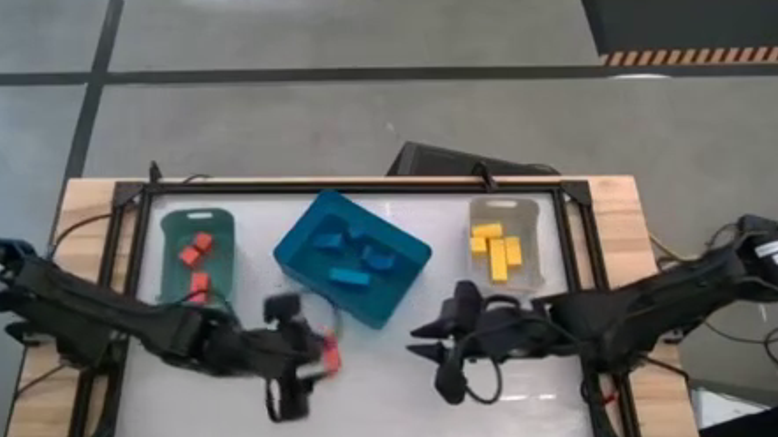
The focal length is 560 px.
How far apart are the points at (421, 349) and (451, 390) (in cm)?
9.5
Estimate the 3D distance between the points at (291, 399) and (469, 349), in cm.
26.2
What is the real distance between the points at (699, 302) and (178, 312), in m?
0.72
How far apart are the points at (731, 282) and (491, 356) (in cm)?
30.3
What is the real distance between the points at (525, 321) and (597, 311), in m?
0.11
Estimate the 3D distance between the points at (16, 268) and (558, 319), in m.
0.71
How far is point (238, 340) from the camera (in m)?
0.68
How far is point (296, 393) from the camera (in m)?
0.79
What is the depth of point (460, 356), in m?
0.81
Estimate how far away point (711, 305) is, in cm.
77.4
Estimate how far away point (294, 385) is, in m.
0.81
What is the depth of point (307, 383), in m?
0.81
